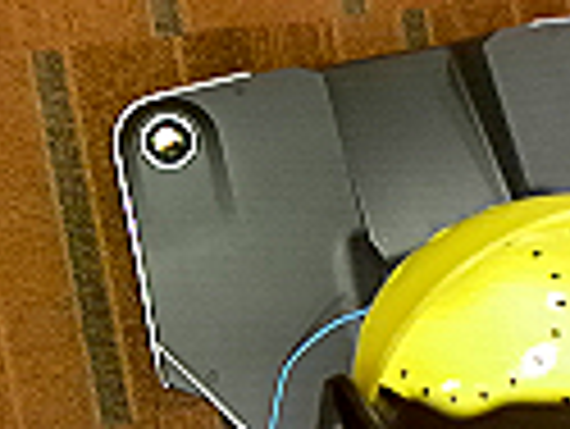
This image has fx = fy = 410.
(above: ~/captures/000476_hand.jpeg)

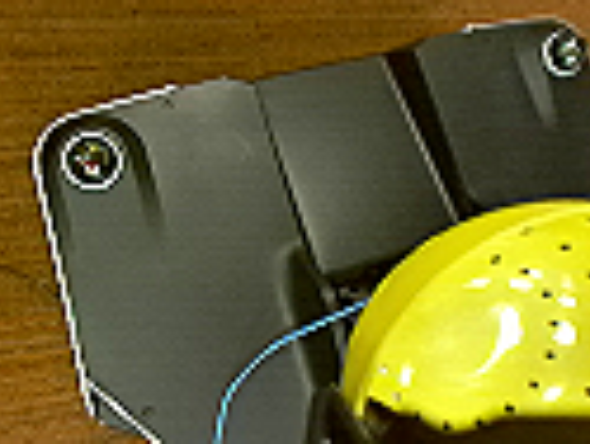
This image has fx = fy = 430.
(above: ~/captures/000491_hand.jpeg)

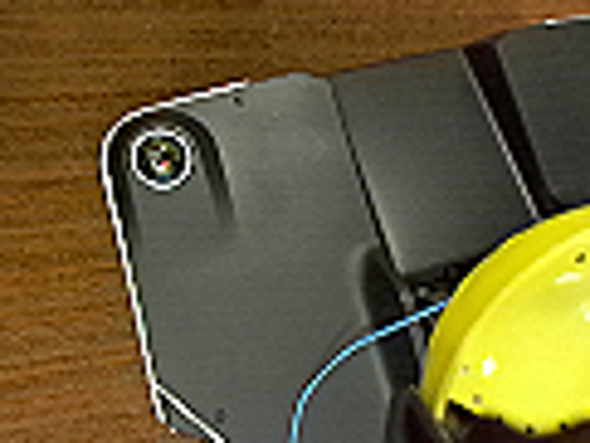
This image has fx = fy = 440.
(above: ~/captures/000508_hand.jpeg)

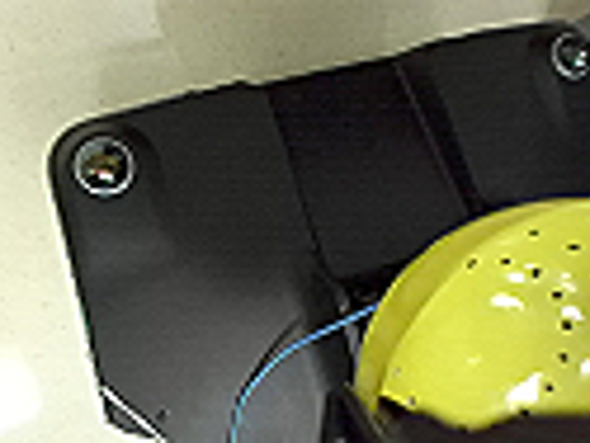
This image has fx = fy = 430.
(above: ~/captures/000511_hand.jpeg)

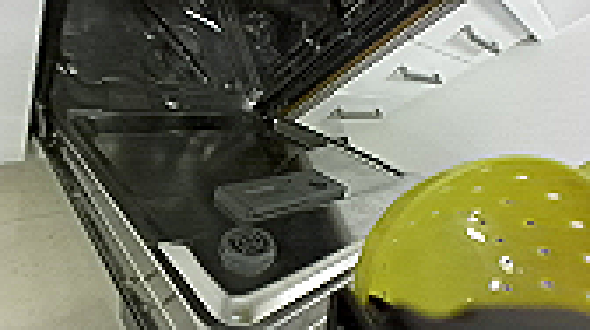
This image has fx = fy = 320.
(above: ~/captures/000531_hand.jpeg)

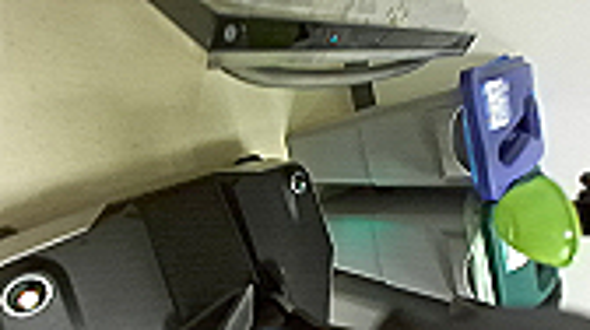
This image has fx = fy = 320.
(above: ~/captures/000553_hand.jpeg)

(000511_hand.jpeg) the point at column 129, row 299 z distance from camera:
0.39m
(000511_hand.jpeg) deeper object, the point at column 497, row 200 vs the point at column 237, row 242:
the point at column 497, row 200
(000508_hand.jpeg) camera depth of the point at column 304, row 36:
0.66m
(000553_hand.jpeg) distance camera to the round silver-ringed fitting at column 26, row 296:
0.43m
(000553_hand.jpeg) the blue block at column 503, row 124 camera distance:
0.70m
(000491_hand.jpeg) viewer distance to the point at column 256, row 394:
0.39m
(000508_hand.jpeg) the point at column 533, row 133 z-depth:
0.46m
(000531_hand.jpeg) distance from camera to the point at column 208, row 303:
0.29m
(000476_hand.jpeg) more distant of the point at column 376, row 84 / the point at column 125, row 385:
the point at column 125, row 385
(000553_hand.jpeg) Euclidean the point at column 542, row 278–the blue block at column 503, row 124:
0.42m
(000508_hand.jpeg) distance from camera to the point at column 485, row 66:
0.49m
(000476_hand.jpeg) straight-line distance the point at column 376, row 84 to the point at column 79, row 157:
0.47m
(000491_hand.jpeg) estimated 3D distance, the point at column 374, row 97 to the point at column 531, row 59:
0.19m
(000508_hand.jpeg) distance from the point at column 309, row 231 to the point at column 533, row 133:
0.27m
